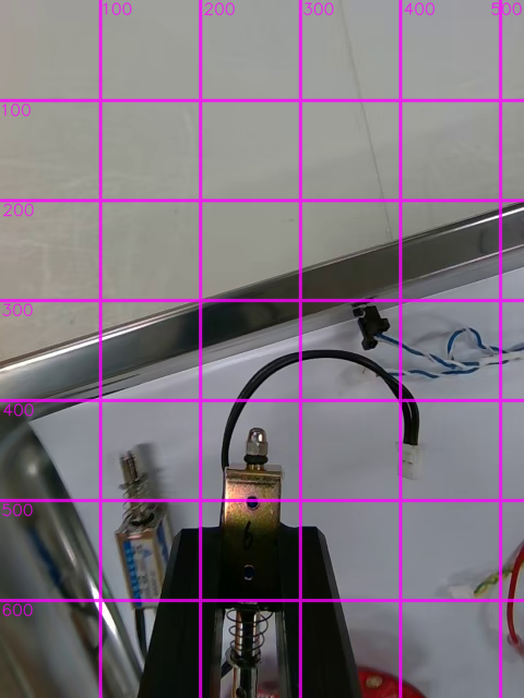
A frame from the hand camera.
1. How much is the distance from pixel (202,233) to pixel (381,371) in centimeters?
7.7
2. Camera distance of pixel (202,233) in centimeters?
14.0
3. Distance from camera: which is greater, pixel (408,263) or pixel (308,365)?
pixel (308,365)
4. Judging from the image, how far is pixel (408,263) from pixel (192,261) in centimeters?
6.7
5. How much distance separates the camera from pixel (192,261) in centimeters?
14.1
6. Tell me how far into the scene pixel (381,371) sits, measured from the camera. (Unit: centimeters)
15.0
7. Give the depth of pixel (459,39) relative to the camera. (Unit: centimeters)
14.2
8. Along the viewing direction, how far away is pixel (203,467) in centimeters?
15.0
